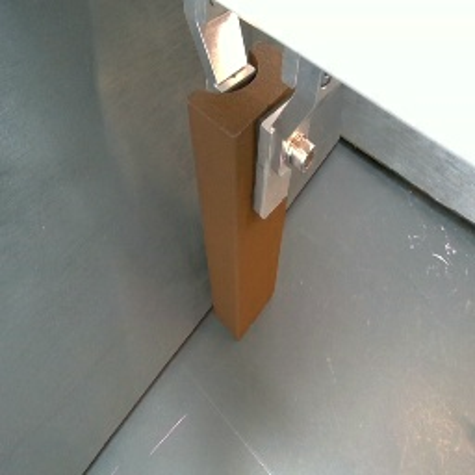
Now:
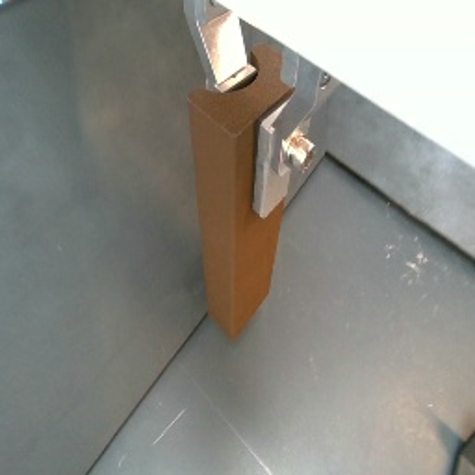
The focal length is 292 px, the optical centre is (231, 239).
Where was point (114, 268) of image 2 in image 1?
[106, 253]
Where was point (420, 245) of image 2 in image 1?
[447, 235]
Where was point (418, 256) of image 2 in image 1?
[446, 247]
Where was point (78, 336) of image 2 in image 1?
[65, 329]
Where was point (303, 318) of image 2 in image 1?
[318, 314]
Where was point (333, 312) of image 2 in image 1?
[351, 308]
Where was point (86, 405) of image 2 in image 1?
[74, 408]
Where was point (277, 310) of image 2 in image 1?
[289, 305]
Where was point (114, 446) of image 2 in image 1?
[106, 455]
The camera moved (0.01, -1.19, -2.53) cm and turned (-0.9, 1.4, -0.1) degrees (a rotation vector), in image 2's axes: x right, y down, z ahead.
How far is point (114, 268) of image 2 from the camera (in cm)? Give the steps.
Match in image 1: (106, 253)
Lens distortion: small, but non-square pixels can throw off triangulation
Estimated depth ≈ 21.0 cm
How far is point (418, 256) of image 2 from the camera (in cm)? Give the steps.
Match in image 1: (446, 247)
Lens distortion: small
Without the rotation = (446, 247) rotated by (0.9, -1.4, 0.1) degrees = (435, 243)
Parallax in x = 435 - 418 = 17 px
Pixels from centre = 435 - 231 = 204 px
Depth = (focal length × move right - pixels from centre × move ahead) / parallax = (292 × 0.01 - 204 × (-2.53)) / 17 = (2.92 - (-516.12)) / 17 = 519.04 / 17 = 30.5 cm
